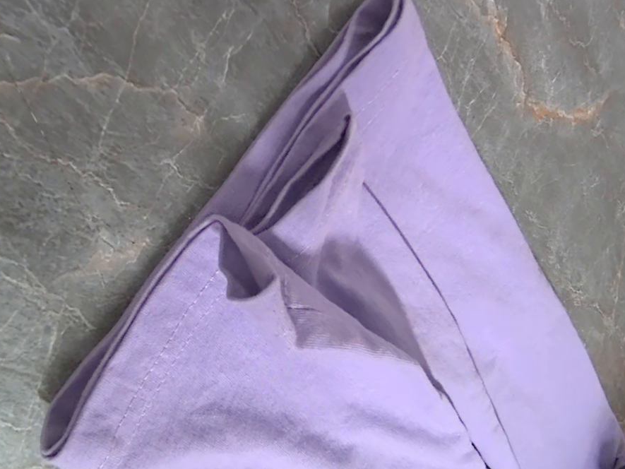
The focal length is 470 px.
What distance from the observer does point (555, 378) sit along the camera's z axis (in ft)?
1.073

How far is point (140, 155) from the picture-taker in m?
0.135

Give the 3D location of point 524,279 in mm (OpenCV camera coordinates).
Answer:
(108, 23, 275)

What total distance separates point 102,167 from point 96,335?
0.048 metres

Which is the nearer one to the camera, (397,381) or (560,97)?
(397,381)

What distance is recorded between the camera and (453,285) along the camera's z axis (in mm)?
240

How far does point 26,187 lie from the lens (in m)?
0.116

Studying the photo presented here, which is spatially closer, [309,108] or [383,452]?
[309,108]

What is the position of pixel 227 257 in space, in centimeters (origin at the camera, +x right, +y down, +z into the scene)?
(-2.7, 0.7, 14.3)

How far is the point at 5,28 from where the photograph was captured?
0.108 m

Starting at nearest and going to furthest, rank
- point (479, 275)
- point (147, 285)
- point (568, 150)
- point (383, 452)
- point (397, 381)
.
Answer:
1. point (147, 285)
2. point (397, 381)
3. point (383, 452)
4. point (479, 275)
5. point (568, 150)

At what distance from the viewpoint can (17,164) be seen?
11.4cm

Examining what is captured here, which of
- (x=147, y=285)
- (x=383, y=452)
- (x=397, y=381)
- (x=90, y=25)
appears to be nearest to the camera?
(x=90, y=25)

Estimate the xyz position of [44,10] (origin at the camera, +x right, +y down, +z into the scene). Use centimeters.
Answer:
(-6.8, -5.3, 11.3)

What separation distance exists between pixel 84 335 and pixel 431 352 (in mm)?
163

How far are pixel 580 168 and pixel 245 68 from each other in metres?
0.221

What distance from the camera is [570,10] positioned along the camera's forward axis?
10.23 inches

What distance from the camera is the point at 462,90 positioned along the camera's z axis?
221 millimetres

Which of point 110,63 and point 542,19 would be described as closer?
point 110,63

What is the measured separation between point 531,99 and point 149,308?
20.6cm

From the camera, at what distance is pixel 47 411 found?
127mm

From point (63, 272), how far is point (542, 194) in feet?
0.801

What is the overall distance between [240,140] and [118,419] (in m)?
0.091
